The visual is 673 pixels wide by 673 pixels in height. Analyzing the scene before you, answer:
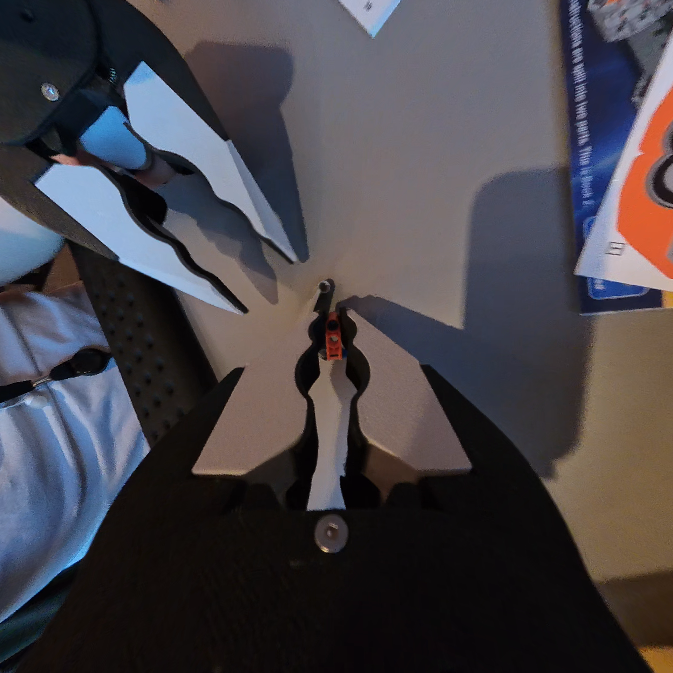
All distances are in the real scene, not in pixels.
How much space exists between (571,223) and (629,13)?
0.233ft

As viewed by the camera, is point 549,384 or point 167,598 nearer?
point 167,598

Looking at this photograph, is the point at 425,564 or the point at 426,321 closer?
the point at 425,564

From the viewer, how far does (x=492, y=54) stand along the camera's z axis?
0.123m

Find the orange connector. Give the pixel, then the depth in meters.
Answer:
(332, 337), 0.140 meters

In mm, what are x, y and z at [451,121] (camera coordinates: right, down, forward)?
(54, -101, 133)

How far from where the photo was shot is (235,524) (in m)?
0.051

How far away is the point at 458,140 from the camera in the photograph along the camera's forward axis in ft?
0.433

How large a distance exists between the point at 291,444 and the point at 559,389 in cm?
11.9

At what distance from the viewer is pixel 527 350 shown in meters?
0.126

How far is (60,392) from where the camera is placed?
0.301 m

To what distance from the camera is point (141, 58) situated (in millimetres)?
118

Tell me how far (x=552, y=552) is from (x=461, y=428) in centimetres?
2.8

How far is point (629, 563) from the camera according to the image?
11.4 centimetres

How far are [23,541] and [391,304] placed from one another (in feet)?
1.323

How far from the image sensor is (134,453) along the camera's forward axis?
0.343 metres

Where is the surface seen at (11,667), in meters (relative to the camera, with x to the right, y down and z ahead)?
(-0.456, 0.465, 0.396)

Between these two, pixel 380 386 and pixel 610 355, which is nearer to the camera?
pixel 380 386
